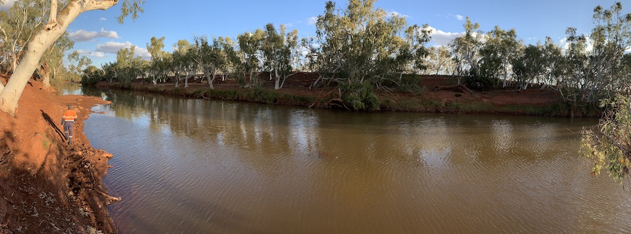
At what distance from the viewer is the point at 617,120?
5.63 meters

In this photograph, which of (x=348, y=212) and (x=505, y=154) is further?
(x=505, y=154)

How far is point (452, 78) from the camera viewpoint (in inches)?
2007

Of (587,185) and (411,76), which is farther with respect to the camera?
(411,76)

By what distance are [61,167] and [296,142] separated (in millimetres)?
9676

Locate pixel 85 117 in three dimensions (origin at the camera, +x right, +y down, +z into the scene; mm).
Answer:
(-15610, 3, 22520)

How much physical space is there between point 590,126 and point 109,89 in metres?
81.5

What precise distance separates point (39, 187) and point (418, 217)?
794 cm

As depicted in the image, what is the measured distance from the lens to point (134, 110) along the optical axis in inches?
1172

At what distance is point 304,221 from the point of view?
7283 millimetres

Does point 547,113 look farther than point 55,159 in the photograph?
Yes

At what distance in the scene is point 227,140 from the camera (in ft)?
53.3

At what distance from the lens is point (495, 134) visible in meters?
19.6

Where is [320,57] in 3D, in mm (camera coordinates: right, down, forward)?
(898, -8276, 42555)

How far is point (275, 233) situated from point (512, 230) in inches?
215

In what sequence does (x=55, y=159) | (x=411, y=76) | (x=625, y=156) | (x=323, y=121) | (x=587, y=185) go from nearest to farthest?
(x=625, y=156)
(x=55, y=159)
(x=587, y=185)
(x=323, y=121)
(x=411, y=76)

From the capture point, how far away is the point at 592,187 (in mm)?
9563

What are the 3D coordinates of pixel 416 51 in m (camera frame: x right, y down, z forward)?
(13.42, -8.63, 39.45)

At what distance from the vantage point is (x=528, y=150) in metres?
15.0

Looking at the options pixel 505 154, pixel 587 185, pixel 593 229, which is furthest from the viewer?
pixel 505 154

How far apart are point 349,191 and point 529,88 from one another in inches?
1967

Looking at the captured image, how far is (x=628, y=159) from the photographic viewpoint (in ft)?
17.3

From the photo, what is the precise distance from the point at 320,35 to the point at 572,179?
32736 mm
